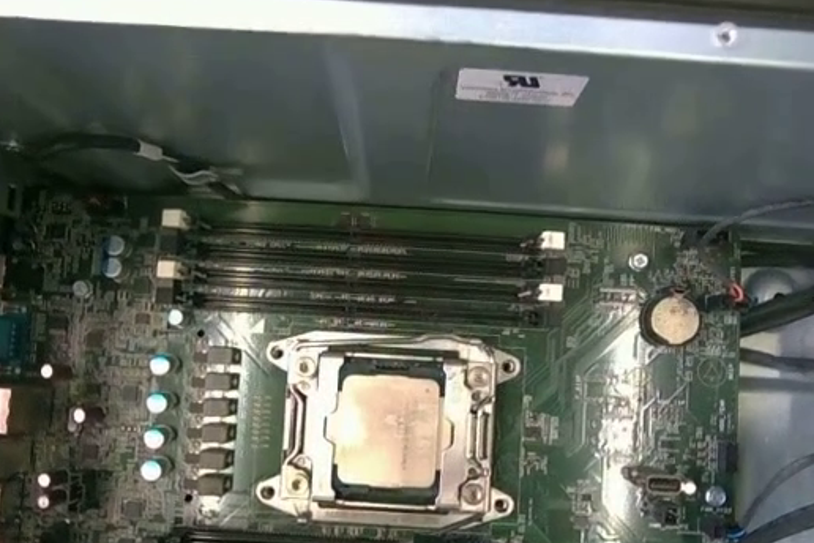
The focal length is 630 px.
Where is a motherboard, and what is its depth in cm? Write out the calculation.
Position in the image: (281, 389)
Endpoints: (34, 442), (736, 455)
Apparent span = sqrt((736 - 34)**2 + (455 - 442)**2) = 702 px
True span ~ 28.6 cm
Distance = focal length * true span / apparent span = 630 * 28.6 / 702 = 25.7 cm
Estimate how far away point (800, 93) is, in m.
0.132
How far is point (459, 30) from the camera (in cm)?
11.1
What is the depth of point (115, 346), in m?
0.256
